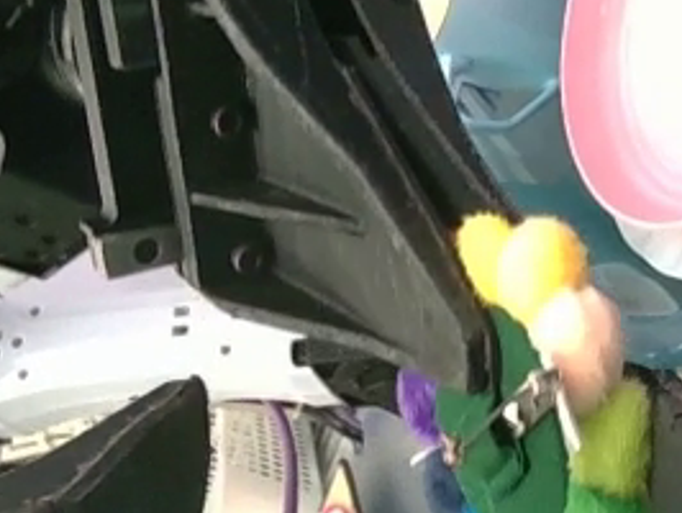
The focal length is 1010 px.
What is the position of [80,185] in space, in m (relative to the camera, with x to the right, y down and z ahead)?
(-0.079, -0.021, 0.318)

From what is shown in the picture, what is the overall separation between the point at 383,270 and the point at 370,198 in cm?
1.4

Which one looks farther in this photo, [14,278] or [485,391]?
[14,278]

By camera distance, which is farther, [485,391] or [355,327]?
[355,327]

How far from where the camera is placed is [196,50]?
208 mm

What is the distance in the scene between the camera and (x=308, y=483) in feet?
2.92

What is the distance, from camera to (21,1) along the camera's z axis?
0.877 ft

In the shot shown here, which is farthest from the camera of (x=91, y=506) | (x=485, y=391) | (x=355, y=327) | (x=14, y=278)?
(x=14, y=278)

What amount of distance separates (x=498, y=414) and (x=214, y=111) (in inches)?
3.54

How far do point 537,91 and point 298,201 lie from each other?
36.1 centimetres

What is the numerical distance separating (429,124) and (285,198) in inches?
1.38

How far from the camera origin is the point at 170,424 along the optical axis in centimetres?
12.9

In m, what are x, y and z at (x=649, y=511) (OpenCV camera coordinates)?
(0.044, 0.036, 0.137)

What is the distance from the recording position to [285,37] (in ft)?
0.62

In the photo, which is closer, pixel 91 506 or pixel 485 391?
pixel 91 506

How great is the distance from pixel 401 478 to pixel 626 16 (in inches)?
16.11

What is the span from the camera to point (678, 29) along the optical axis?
0.42 meters

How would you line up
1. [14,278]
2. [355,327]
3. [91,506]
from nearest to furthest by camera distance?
[91,506] → [355,327] → [14,278]

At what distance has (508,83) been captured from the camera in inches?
20.87

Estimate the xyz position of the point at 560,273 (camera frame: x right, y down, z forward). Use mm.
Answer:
(34, 3, 151)

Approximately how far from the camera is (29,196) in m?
0.32

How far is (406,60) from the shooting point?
0.643ft

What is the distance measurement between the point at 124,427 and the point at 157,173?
117 millimetres
